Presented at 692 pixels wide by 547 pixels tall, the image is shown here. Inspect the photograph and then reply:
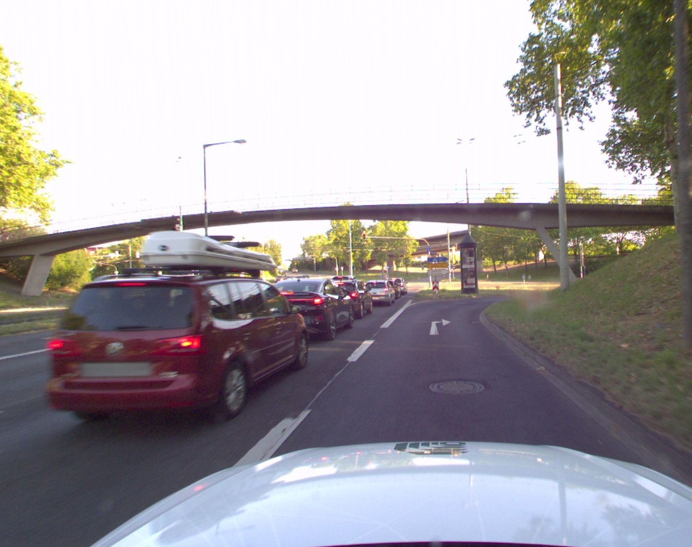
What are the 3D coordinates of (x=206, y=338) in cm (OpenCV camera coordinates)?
(-139, 66, 490)

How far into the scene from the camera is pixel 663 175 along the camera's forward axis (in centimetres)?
3015

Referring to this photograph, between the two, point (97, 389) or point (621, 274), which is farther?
point (621, 274)

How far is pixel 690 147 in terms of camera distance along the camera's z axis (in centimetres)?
601

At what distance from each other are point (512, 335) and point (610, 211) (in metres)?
19.4

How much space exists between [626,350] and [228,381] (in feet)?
18.9

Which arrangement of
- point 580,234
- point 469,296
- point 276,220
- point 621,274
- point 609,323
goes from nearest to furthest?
point 609,323
point 621,274
point 469,296
point 276,220
point 580,234

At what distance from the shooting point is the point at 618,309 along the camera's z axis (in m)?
10.4

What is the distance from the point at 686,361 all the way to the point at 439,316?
38.7 ft

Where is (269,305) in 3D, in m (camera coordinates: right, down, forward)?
(-1.04, 0.45, 6.65)

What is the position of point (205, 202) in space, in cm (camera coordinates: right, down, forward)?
(-1037, -536, 3635)

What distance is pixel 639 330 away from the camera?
7.82 meters

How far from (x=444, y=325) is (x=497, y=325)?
214 centimetres

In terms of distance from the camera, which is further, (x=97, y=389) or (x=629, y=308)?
(x=629, y=308)

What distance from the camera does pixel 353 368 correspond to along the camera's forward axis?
7.23 meters

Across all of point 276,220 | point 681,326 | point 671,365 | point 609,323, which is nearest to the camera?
point 671,365

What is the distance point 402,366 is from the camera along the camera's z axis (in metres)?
7.17

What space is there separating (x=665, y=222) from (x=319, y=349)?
2382 centimetres

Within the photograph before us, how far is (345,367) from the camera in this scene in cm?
728

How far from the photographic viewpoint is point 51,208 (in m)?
66.1

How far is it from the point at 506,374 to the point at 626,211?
23.3 m

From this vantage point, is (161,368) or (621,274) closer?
(161,368)

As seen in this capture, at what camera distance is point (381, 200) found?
111 feet
